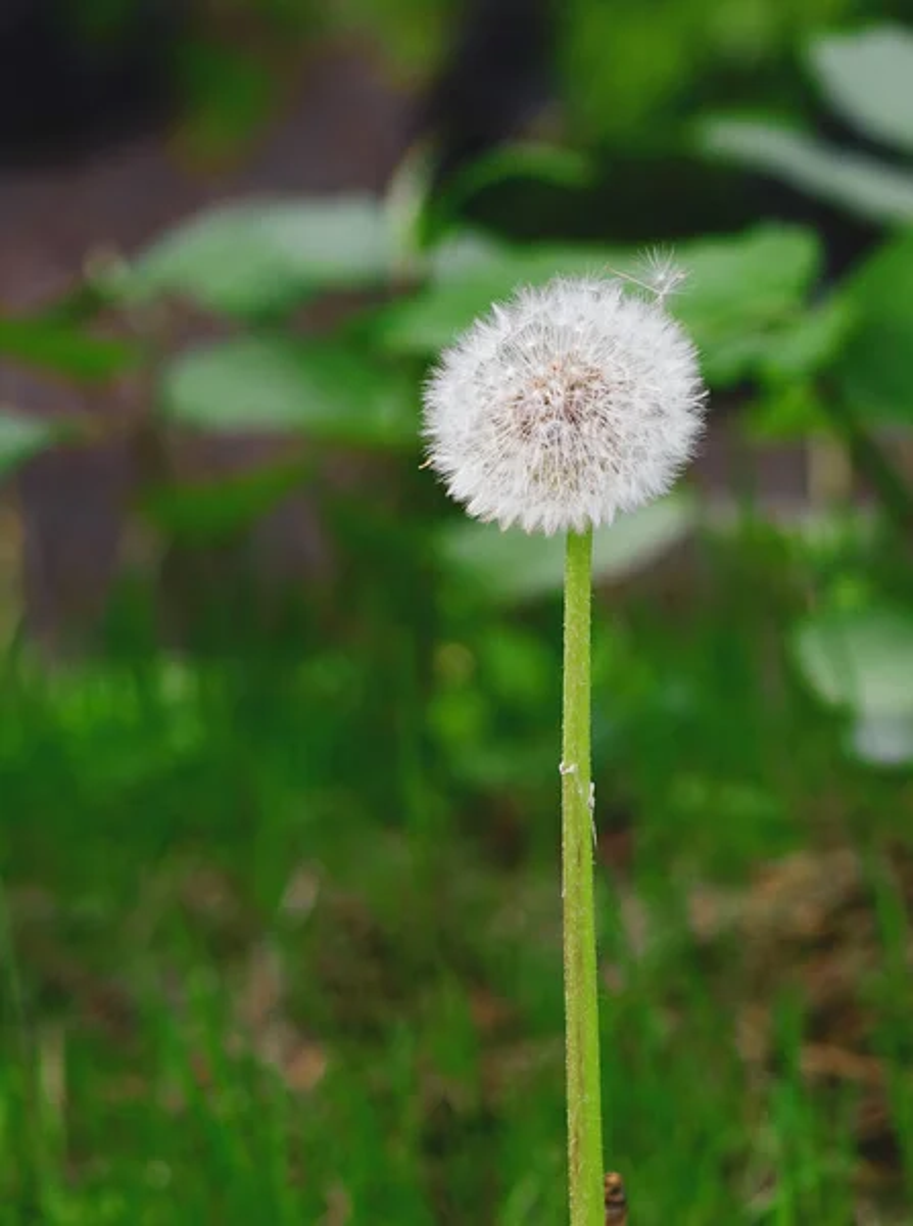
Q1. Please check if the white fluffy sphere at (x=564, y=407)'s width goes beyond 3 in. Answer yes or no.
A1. no

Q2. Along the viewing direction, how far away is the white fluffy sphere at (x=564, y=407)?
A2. 0.393 m

